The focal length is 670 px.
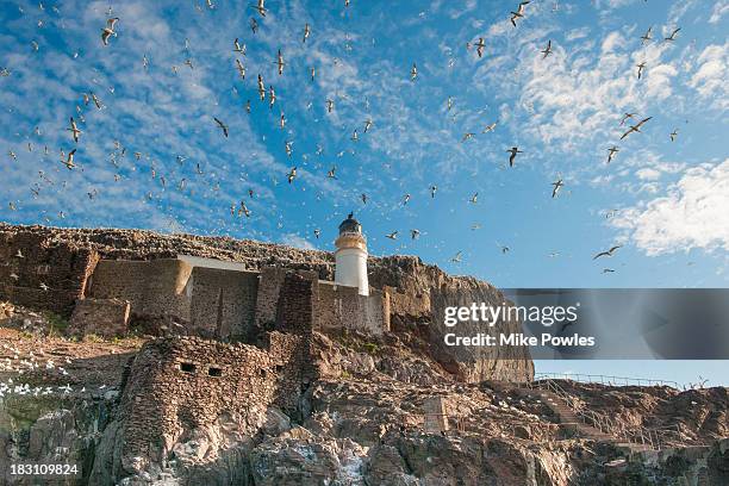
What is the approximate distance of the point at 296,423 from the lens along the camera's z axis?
20.8 meters

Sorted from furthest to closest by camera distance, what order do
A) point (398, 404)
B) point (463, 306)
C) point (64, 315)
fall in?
point (463, 306)
point (64, 315)
point (398, 404)

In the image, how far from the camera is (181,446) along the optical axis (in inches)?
692

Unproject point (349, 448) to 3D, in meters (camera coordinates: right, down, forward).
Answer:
(-0.39, 5.45, 17.84)

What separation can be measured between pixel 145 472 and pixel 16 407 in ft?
14.8

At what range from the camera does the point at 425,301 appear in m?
33.6

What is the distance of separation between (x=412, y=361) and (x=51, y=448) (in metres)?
14.5

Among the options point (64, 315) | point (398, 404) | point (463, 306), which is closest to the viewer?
point (398, 404)

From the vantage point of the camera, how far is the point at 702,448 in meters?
19.8

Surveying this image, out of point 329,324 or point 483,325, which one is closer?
point 329,324

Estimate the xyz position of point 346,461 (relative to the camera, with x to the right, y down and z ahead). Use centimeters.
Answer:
(-47, 561, 1728)

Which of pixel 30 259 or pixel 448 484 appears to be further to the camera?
pixel 30 259

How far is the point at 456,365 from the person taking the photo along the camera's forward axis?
31375mm

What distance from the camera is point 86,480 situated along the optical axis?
17297 millimetres

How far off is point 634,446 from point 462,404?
214 inches

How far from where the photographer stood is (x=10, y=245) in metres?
26.5

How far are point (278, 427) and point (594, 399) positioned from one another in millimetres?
15173

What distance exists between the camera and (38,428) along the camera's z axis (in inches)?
703

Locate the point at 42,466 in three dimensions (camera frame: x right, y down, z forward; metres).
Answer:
(-8.22, 5.70, 17.17)

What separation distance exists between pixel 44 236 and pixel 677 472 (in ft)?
82.9

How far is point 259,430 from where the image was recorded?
1941 centimetres

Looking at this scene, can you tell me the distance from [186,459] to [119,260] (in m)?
13.0

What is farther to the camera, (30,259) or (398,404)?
(30,259)
